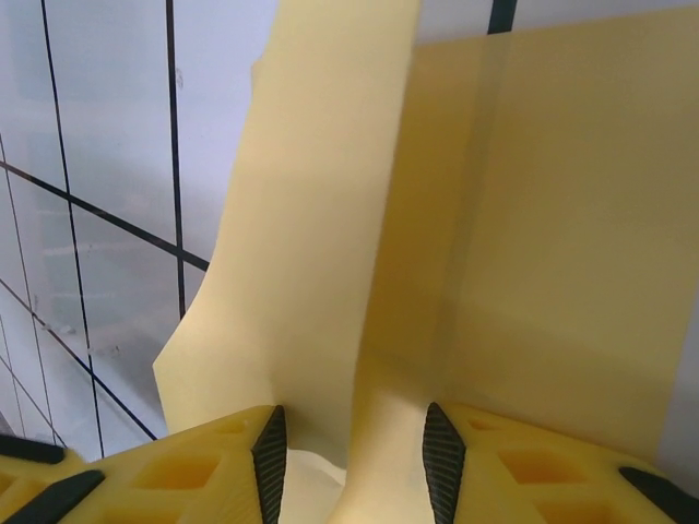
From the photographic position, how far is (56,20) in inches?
6.79

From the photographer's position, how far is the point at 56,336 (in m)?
0.272

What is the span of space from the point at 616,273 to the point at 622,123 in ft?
0.072

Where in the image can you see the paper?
(524, 218)

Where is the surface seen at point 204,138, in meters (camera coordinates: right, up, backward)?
(-0.042, 0.037, -0.125)

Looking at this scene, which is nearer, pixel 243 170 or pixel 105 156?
pixel 243 170

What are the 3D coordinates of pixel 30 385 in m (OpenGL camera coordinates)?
(-0.263, -0.098, -0.352)

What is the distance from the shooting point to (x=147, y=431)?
0.670 feet

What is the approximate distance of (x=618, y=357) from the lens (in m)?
0.068

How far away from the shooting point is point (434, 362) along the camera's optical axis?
90mm

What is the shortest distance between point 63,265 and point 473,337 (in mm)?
234

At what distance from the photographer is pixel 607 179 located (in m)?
0.063

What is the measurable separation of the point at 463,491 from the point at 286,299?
6.4 cm

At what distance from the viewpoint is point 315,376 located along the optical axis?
116mm

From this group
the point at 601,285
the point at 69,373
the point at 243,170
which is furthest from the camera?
the point at 69,373

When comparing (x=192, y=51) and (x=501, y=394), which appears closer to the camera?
(x=501, y=394)

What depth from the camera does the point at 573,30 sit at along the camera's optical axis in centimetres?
6.2

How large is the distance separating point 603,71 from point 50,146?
0.770 ft
